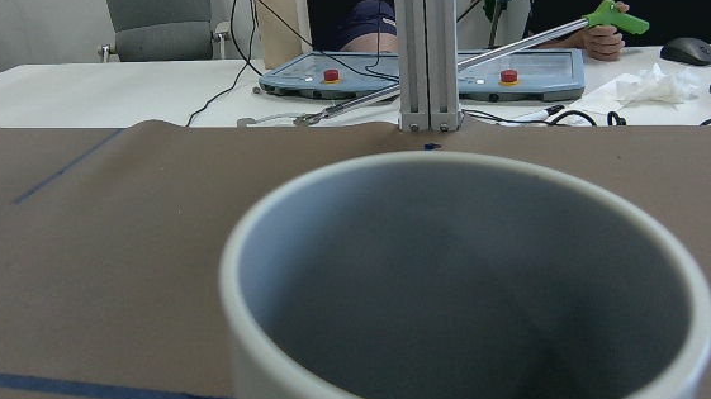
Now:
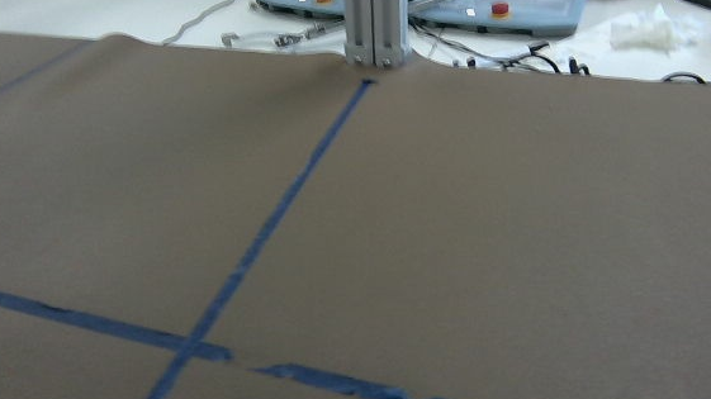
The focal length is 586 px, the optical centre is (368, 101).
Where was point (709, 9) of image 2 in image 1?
[694, 65]
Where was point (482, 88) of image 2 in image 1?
[544, 143]
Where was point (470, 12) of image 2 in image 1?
[480, 81]
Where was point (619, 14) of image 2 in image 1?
[616, 75]
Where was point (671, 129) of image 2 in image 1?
out of view
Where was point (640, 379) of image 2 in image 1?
out of view
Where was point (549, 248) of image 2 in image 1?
hidden
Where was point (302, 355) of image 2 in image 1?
out of view
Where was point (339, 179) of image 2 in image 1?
hidden
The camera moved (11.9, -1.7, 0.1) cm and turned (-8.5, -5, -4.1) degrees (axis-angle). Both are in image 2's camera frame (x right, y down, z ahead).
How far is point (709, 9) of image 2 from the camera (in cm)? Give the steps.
Match in image 1: (694, 65)
Lens distortion: small
Without the rotation = (694, 65) rotated by (8.5, 5, 4.1) degrees = (777, -1)
Parallax in x = 777 - 709 = 68 px
Pixels from centre = 777 - 368 = 409 px
Depth = (focal length * move right - pixels from centre * move ahead) / parallax = (586 * 11.9 - 409 * 0.1) / 68 = (6973.4 - 40.9) / 68 = 6932.5 / 68 = 101.9 cm
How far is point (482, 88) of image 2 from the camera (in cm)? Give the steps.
Match in image 1: (544, 143)
Lens distortion: small
Without the rotation = (544, 143) rotated by (8.5, 5, 4.1) degrees = (601, 71)
Parallax in x = 601 - 482 = 119 px
Pixels from centre = 601 - 368 = 233 px
Depth = (focal length * move right - pixels from centre * move ahead) / parallax = (586 * 11.9 - 233 * 0.1) / 119 = (6973.4 - 23.3) / 119 = 6950.1 / 119 = 58.4 cm
